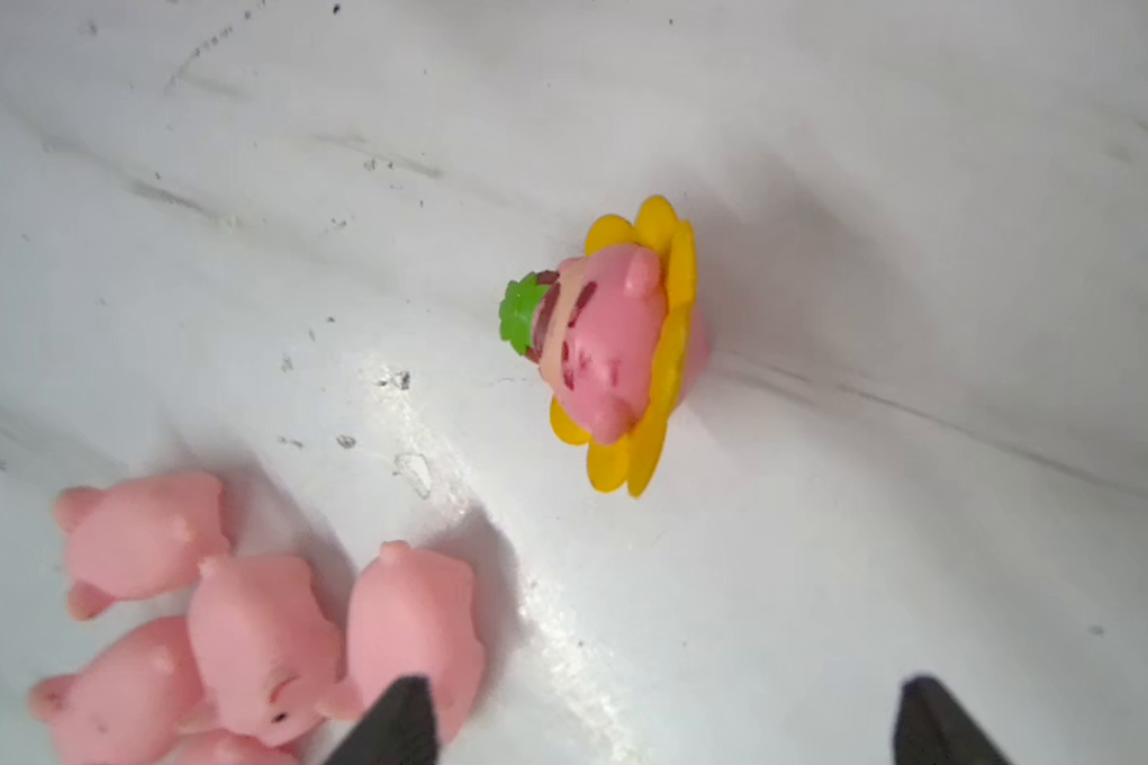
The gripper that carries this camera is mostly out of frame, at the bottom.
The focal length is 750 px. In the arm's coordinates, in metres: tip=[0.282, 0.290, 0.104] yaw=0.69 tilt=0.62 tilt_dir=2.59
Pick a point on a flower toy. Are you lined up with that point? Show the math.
Flower toy: at (608, 331)
Where the gripper would land if lowered straight down: (752, 567)
Error right in the picture ≈ -0.018 m
Error up in the picture ≈ 0.050 m
Picture right, in the arm's axes = (cos(yaw), sin(yaw)) = (cos(0.69), sin(0.69)) = (0.771, 0.637)
Picture up, in the arm's axes = (-sin(yaw), cos(yaw)) = (-0.637, 0.771)
Move = error right · picture right + error up · picture up = -0.018 · (0.771, 0.637) + 0.050 · (-0.637, 0.771) = (-0.046, 0.027) m
New position = tip + move = (0.282, 0.290) + (-0.046, 0.027) = (0.236, 0.317) m
Length of the move = √((-0.046)² + 0.027²) = 0.053 m
Lined up (within 0.02 m)? 0.053 ≥ 0.02, so no
